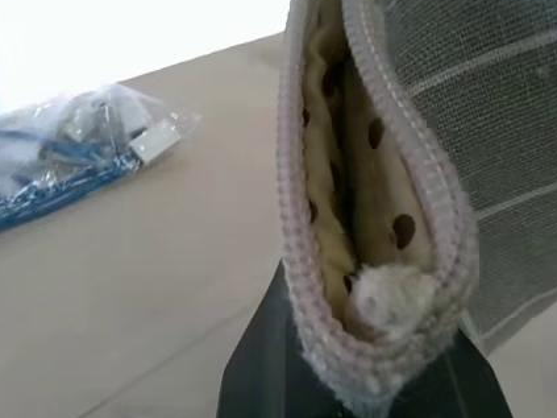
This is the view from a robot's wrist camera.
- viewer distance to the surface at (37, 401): 21.8 cm
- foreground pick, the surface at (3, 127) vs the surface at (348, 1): The surface at (348, 1)
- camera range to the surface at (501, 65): 9.8 cm
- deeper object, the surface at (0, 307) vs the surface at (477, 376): The surface at (0, 307)
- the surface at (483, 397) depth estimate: 6.0 cm
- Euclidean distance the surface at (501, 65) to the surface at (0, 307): 27.0 cm
